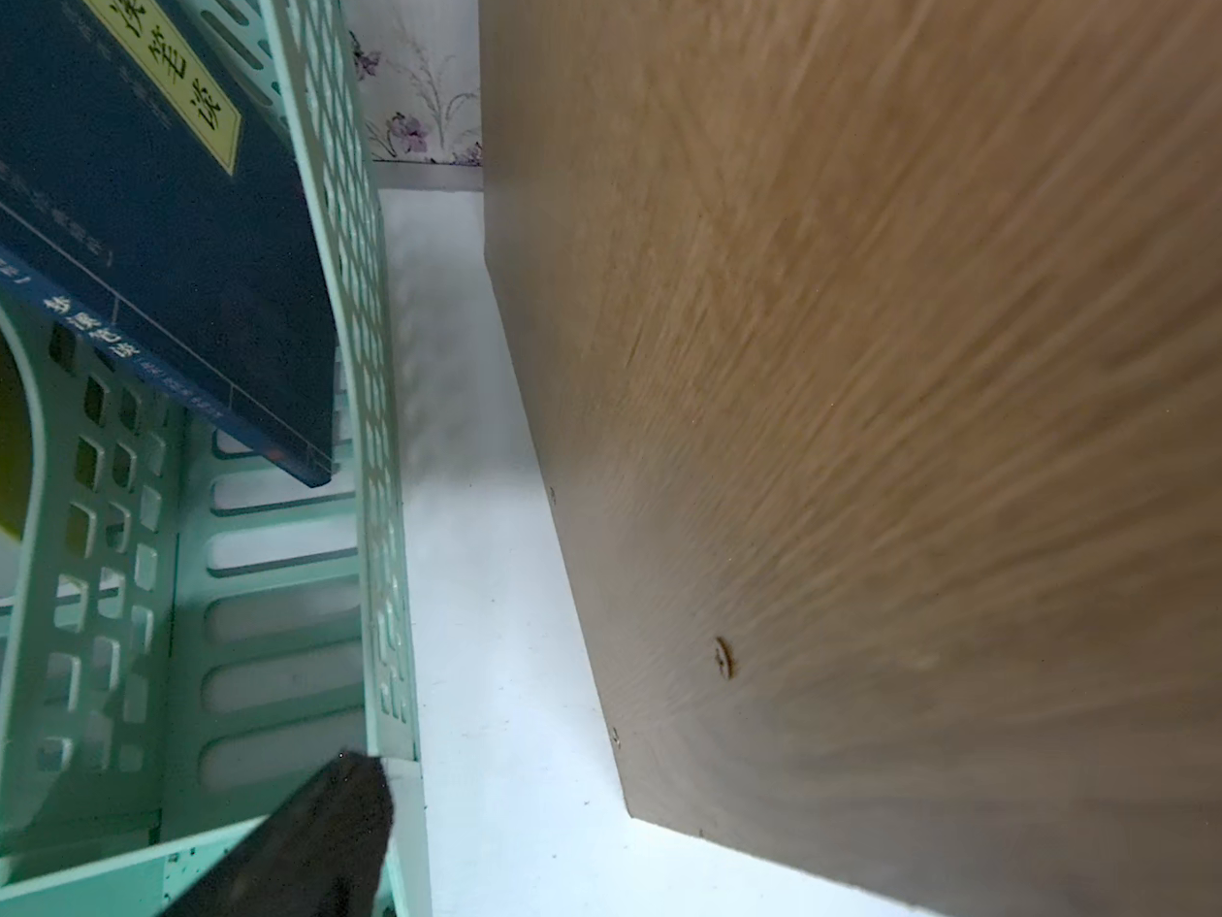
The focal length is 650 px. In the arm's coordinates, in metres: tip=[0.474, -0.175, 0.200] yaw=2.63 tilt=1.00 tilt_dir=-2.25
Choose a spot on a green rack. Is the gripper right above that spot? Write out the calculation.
Green rack: at (19, 766)
Going straight down, the gripper lands at: (565, 788)
Gap right in the picture ≈ -0.142 m
Gap up in the picture ≈ 0.004 m
Picture right, in the arm's axes = (cos(yaw), sin(yaw)) = (cos(2.63), sin(2.63)) = (-0.872, 0.490)
Picture up, in the arm's axes = (-sin(yaw), cos(yaw)) = (-0.490, -0.872)
Move = gap right × picture right + gap up × picture up = -0.142 × (-0.872, 0.490) + 0.004 × (-0.490, -0.872) = (0.122, -0.073) m
Target = tip + move = (0.474, -0.175) + (0.122, -0.073) = (0.596, -0.248) m
Distance to move = √(0.122² + (-0.073)²) = 0.142 m
Lined up (within 0.02 m)? 0.142 ≥ 0.02, so no
